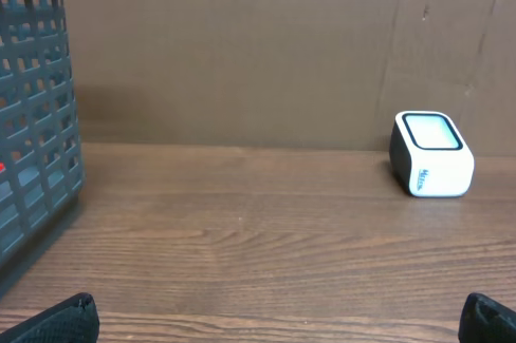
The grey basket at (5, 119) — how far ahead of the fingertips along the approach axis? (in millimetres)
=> approx. 197 millimetres
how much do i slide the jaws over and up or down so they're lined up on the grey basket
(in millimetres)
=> left: 213 millimetres and up: 4 millimetres
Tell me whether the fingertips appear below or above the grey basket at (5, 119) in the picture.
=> below
